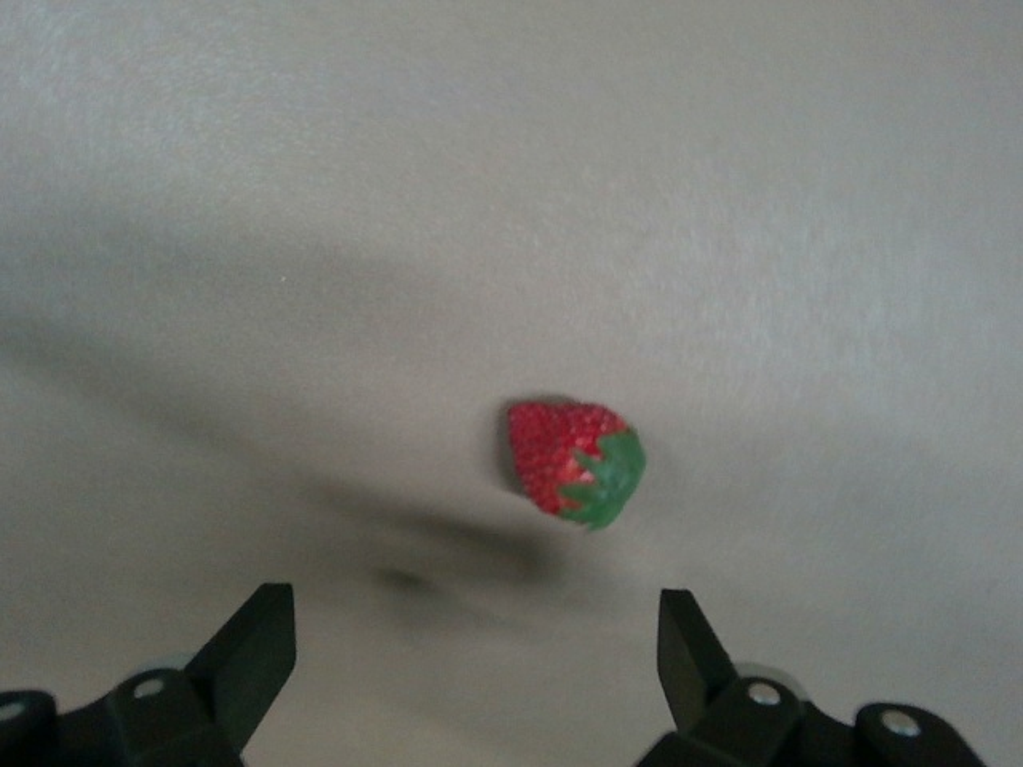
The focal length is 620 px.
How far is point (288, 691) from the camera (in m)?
0.181
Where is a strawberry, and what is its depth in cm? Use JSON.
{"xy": [577, 454], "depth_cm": 15.0}
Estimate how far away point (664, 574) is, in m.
0.184
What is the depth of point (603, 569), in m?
0.182
